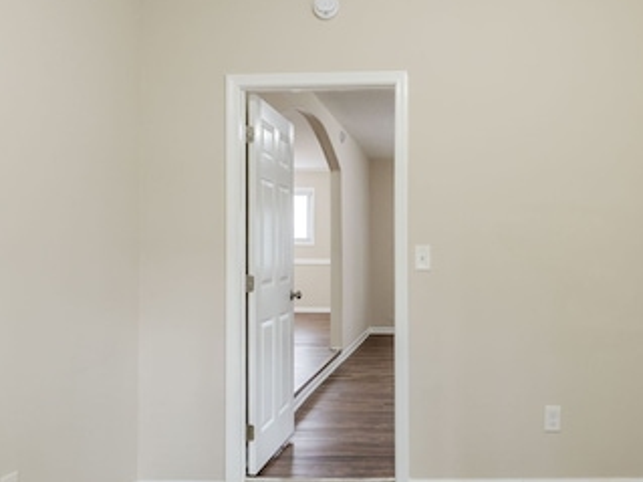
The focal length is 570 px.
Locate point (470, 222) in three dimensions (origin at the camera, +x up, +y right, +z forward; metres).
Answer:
(0.09, 0.74, 2.72)

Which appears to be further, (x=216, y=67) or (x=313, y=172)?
(x=313, y=172)

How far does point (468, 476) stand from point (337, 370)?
10.4 ft

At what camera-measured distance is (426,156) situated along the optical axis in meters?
2.76

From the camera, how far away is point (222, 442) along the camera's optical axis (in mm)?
2961

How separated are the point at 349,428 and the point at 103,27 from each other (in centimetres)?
274

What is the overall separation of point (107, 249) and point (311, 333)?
207 inches

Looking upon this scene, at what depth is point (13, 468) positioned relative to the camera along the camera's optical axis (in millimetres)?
2265

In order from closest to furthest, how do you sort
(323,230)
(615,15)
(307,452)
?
(615,15), (307,452), (323,230)

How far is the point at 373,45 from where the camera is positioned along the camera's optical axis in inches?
111

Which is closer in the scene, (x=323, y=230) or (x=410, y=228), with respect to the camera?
(x=410, y=228)

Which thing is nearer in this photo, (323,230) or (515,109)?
(515,109)

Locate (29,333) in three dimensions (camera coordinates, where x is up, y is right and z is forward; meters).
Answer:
(-0.34, -1.04, 2.34)

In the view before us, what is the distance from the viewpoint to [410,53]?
279cm

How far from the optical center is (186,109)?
119 inches

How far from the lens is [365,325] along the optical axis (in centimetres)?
792

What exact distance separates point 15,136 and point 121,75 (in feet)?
2.51

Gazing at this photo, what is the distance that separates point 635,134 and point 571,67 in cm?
45

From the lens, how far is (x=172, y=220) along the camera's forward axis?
119 inches

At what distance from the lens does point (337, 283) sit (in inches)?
262

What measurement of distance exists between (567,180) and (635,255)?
499mm

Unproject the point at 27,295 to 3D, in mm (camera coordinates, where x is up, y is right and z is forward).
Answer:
(-203, -1041, 2325)

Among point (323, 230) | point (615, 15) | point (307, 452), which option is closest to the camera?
point (615, 15)
